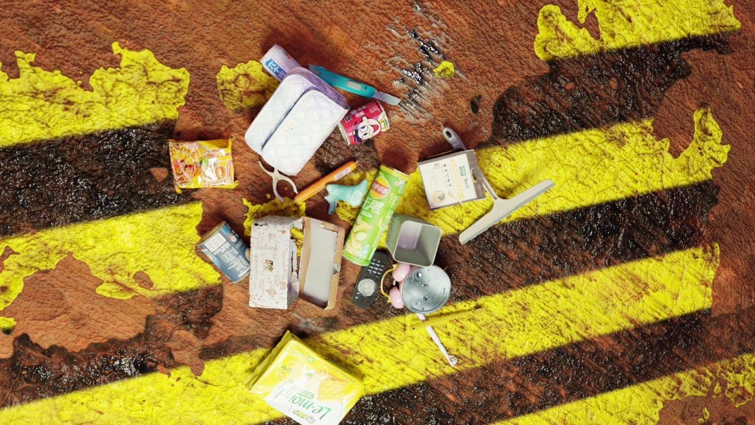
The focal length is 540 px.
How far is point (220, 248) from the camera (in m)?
1.077
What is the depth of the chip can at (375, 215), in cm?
116.5
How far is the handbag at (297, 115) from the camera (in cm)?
105.5
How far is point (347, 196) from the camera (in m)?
1.146
